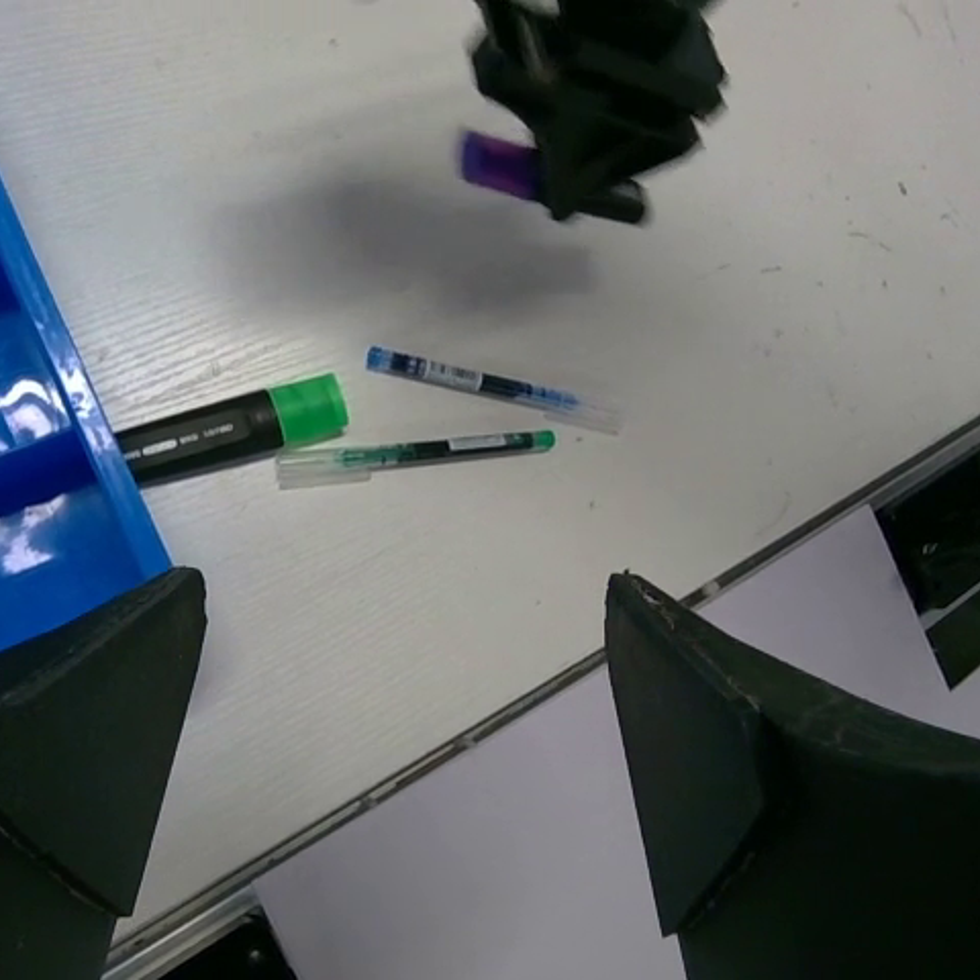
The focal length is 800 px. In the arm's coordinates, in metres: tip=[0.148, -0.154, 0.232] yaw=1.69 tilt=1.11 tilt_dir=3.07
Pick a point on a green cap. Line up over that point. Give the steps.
Green cap: at (311, 407)
Where the gripper would land: (242, 624)
Gap right in the picture ≈ 0.024 m
Gap up in the picture ≈ 0.097 m
Picture right, in the arm's axes = (cos(yaw), sin(yaw)) = (cos(1.69), sin(1.69)) = (-0.119, 0.993)
Picture up, in the arm's axes = (-sin(yaw), cos(yaw)) = (-0.993, -0.119)
Move = gap right × picture right + gap up × picture up = 0.024 × (-0.119, 0.993) + 0.097 × (-0.993, -0.119) = (-0.099, 0.012) m
Goal = tip + move = (0.148, -0.154) + (-0.099, 0.012) = (0.049, -0.142) m
Length of the move = √((-0.099)² + 0.012²) = 0.100 m
Lined up to begin with (within 0.02 m)? 0.100 ≥ 0.02, so no
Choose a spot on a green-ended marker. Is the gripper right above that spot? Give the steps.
Green-ended marker: at (311, 468)
Where the gripper would land: (242, 624)
Gap right in the picture ≈ 0.028 m
Gap up in the picture ≈ 0.071 m
Picture right, in the arm's axes = (cos(yaw), sin(yaw)) = (cos(1.69), sin(1.69)) = (-0.119, 0.993)
Picture up, in the arm's axes = (-sin(yaw), cos(yaw)) = (-0.993, -0.119)
Move = gap right × picture right + gap up × picture up = 0.028 × (-0.119, 0.993) + 0.071 × (-0.993, -0.119) = (-0.074, 0.019) m
Goal = tip + move = (0.148, -0.154) + (-0.074, 0.019) = (0.074, -0.135) m
Length of the move = √((-0.074)² + 0.019²) = 0.076 m
Lined up (within 0.02 m)? 0.076 ≥ 0.02, so no
